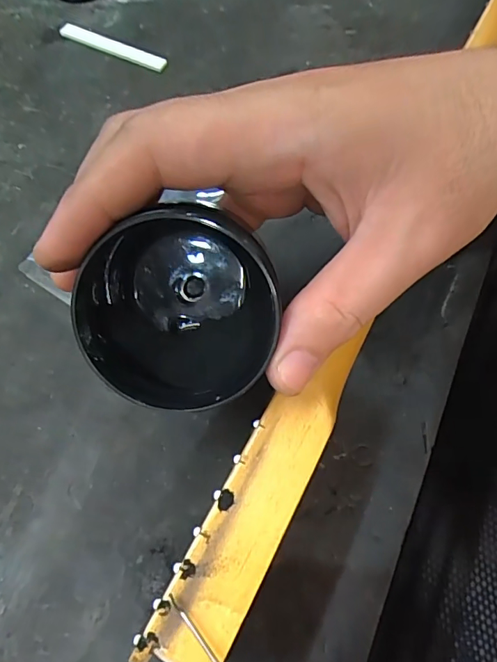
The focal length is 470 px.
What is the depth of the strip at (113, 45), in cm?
33.1
